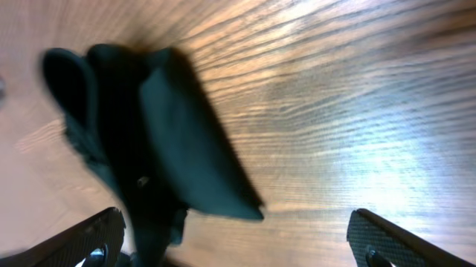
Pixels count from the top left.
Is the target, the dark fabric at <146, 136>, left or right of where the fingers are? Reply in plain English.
For alignment with the dark fabric at <146, 136>, the direction of travel is left.
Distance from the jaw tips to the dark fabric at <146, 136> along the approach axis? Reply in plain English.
Counting only the direction the gripper points, the dark fabric at <146, 136> is ahead of the jaw tips by 13.1 centimeters.
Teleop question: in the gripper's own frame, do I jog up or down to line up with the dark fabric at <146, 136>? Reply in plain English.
For pointing at the dark fabric at <146, 136>, the required vertical shift in gripper coordinates is down.
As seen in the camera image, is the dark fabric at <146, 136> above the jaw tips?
Yes.
